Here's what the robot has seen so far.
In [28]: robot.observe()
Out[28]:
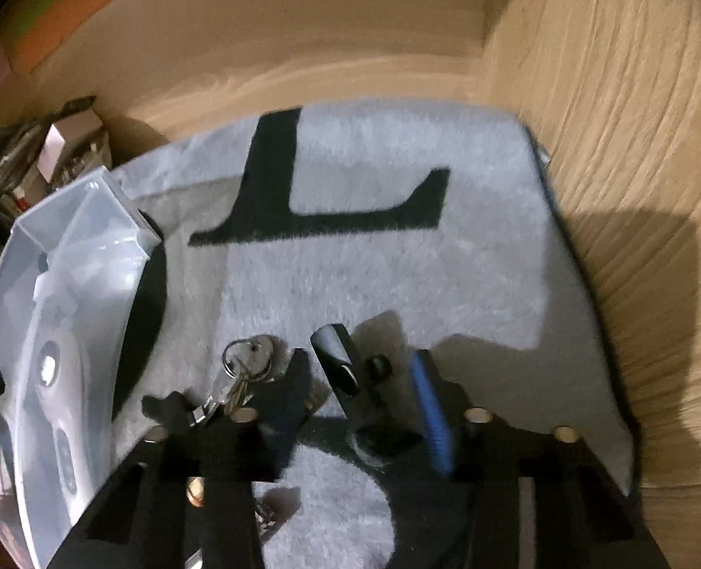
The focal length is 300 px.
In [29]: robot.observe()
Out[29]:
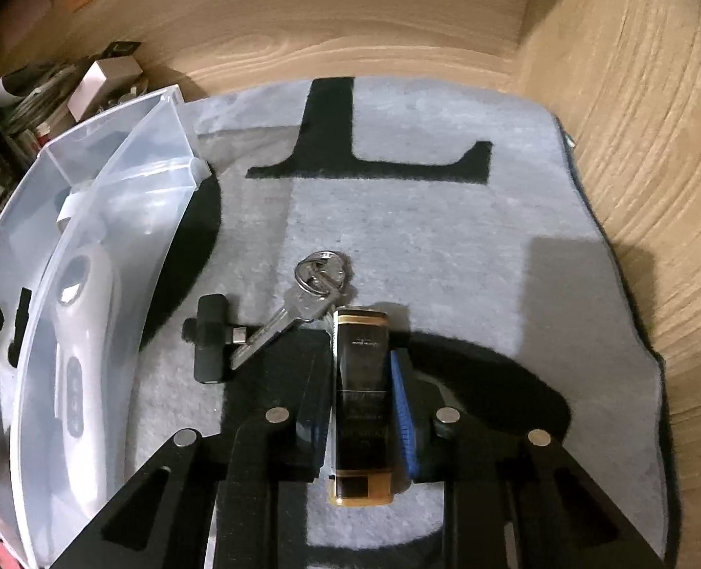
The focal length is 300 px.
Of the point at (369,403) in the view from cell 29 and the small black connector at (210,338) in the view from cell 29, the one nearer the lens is the point at (369,403) in the view from cell 29.
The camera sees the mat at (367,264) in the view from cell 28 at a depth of 0.160 m.
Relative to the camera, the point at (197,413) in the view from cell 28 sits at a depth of 0.124 m.
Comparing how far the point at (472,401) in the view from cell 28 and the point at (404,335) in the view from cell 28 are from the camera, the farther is the point at (404,335) in the view from cell 28.
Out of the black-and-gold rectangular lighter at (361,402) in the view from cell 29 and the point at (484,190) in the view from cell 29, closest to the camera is the black-and-gold rectangular lighter at (361,402) in the view from cell 29.
